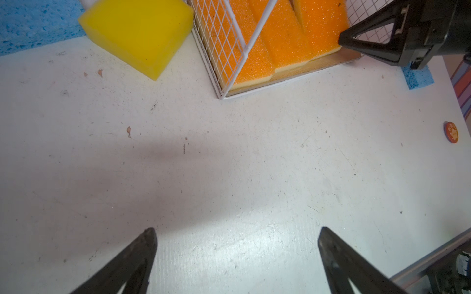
Which of the two gets the larger horizontal pixel coordinate, the yellow sponge @ [141, 30] or the thin speckled blue sponge @ [46, 22]? the yellow sponge
To tow the orange rectangular foam sponge @ [322, 17] closer to the centre of the photo, which side of it should the rope be tied to, left or right? left
To blur out the thin speckled blue sponge @ [46, 22] for privacy, which half of the image should I blur, left or right? left
Which of the orange rectangular foam sponge @ [322, 17] or the yellow sponge @ [141, 30] would a right-to-left scan of the image pass over first? the orange rectangular foam sponge
If you ran a tape measure from the lens to each object, which of the orange rectangular foam sponge @ [322, 17] or the thin speckled blue sponge @ [46, 22] would give the smaller reading? the thin speckled blue sponge
